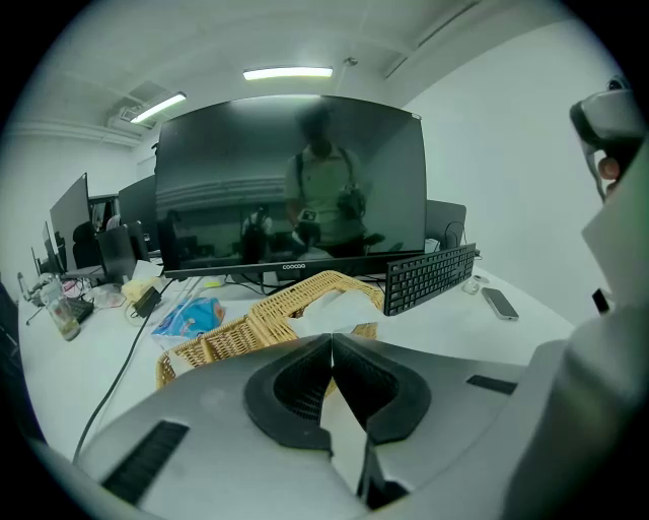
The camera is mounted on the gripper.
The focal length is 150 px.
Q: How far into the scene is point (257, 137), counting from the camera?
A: From the viewpoint of this photo, point (257, 137) is 8.9 inches away.
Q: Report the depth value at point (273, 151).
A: Seen from the camera, point (273, 151) lies at a depth of 9.4 inches.
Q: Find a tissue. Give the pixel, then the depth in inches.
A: (344, 314), 6.7 inches
